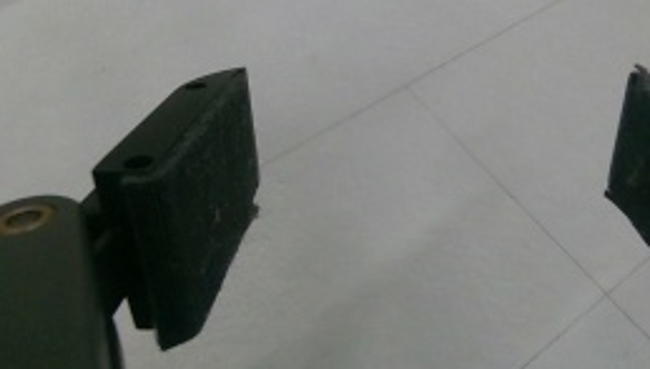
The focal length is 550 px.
### Please determine how far apart point [458, 342] and point [400, 11] are.
Options: 12.4 centimeters | 19.7 centimeters
12.4 centimeters

### What's the as-the-crow-flies distance from point [598, 294] to point [81, 91]?
Options: 8.4 centimeters | 17.5 centimeters
17.5 centimeters

### Point [202, 134] is it farther from camera than point [598, 294]?
Options: No | Yes
No

### Could you estimate how far point [400, 11] is from the camera?
Options: 12.3 centimeters | 54.2 centimeters | 20.1 centimeters | 33.1 centimeters
20.1 centimeters

### Is point [264, 232] nearer than 12 centimeters to the camera or not?
Options: No | Yes
No

### Say how far point [202, 134] is from point [264, 232].
Options: 5.0 centimeters | 7.4 centimeters | 3.4 centimeters
7.4 centimeters

